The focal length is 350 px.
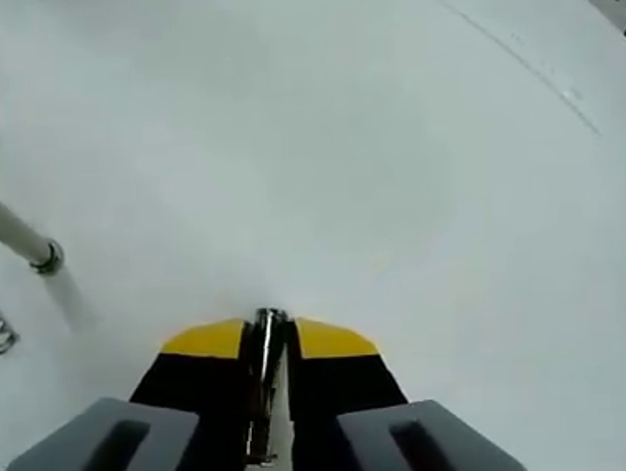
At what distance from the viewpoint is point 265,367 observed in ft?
0.385

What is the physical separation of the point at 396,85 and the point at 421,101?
0.060 ft

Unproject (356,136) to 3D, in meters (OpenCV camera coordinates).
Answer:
(0.023, -0.050, 0.175)

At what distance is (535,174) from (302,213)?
0.160m

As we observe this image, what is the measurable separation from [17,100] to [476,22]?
1.236ft

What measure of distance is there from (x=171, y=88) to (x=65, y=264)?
106 mm

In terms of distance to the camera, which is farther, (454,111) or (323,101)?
(454,111)

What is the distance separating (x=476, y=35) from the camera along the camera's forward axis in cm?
25.2

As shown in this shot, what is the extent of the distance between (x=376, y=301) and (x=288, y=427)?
0.062 m

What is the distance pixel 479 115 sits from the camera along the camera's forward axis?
20.6 centimetres

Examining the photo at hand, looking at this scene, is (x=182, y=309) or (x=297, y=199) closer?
(x=182, y=309)

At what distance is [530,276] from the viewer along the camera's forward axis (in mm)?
166

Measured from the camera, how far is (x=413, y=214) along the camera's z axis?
6.46 inches

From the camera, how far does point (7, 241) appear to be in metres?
0.088

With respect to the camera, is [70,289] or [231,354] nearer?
[231,354]

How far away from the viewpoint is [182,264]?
133mm

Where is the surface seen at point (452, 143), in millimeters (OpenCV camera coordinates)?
(83, -49, 189)

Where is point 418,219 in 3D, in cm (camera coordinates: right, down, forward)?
(5.0, -0.6, 16.3)

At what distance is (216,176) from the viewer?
15.0 cm

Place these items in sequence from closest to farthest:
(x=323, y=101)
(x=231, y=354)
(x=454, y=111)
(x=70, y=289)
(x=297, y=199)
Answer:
1. (x=231, y=354)
2. (x=70, y=289)
3. (x=297, y=199)
4. (x=323, y=101)
5. (x=454, y=111)

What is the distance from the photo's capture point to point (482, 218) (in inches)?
6.81

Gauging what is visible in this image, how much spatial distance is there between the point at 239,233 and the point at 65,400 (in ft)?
0.332

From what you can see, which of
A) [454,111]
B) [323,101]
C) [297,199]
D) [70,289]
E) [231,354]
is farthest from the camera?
[454,111]
